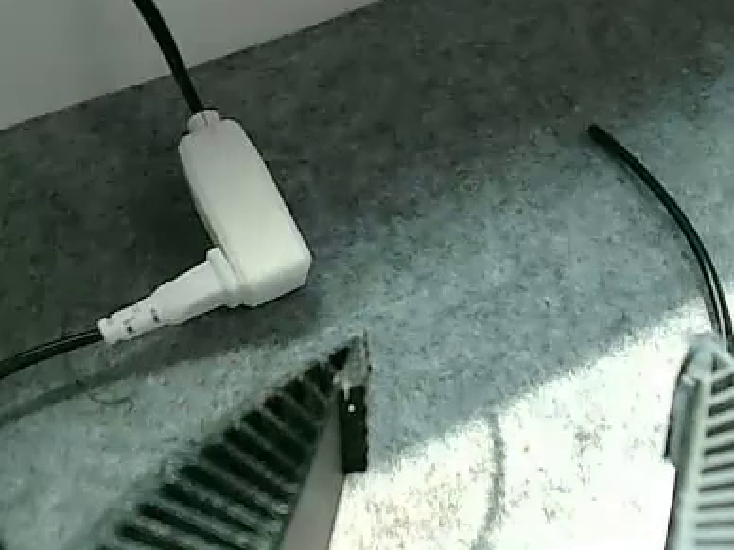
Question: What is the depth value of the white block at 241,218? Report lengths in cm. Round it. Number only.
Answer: 23

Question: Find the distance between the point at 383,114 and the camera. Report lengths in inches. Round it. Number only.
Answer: 12

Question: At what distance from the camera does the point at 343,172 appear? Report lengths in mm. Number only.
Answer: 282

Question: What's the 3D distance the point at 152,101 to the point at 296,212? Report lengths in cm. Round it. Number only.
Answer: 7

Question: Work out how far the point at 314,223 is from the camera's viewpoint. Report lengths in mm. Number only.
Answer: 271

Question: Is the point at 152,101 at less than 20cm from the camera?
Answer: Nope.

